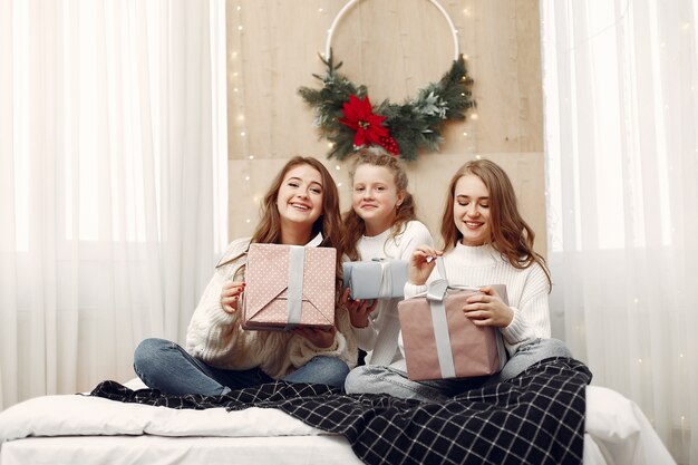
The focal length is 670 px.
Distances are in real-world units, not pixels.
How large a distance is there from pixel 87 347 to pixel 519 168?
6.53ft

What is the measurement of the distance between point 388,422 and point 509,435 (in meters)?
0.26

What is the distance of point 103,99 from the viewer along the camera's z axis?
283 cm

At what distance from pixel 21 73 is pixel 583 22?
2.28 meters

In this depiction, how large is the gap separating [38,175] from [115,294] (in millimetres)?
576

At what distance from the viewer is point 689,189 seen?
7.73 feet

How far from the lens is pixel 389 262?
6.49 ft

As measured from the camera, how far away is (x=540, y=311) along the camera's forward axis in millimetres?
1979

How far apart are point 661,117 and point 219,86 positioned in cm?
189

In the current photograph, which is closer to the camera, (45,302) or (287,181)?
(287,181)

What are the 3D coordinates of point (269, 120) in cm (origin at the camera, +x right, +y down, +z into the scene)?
(-36, -51, 304)

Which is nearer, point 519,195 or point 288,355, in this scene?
point 288,355

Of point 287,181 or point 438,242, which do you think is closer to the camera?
point 287,181

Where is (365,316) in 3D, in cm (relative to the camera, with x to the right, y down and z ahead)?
(5, 26, 211)

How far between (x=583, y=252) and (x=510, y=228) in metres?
0.73

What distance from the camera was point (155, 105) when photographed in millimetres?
2969

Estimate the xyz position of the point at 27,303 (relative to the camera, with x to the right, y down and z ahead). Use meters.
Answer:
(-1.30, 0.29, 2.71)

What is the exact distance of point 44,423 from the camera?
1.50 m

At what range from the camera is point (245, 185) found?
3.02 metres

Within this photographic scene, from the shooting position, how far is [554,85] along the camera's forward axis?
2939 millimetres

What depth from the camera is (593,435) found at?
1.43 metres
